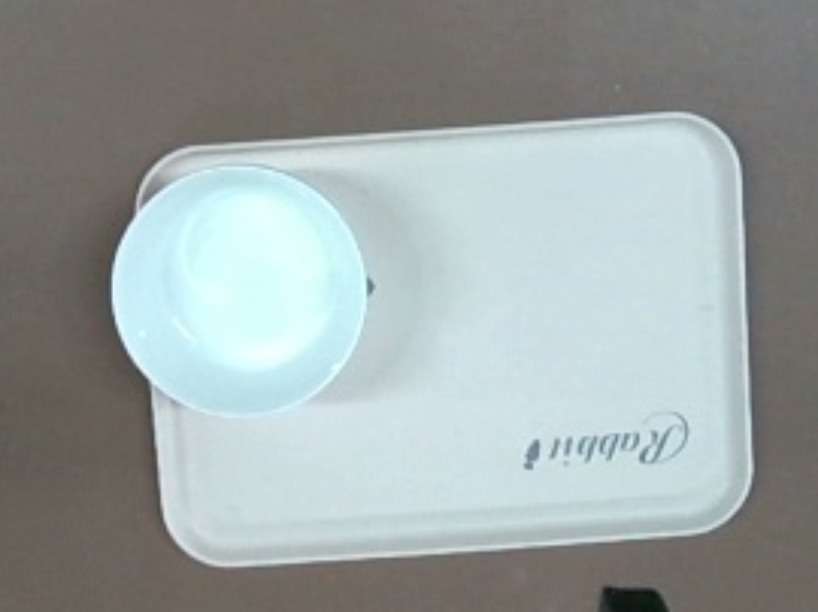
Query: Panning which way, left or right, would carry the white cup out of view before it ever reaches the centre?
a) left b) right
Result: b) right
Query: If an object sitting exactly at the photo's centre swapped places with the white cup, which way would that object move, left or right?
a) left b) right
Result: a) left
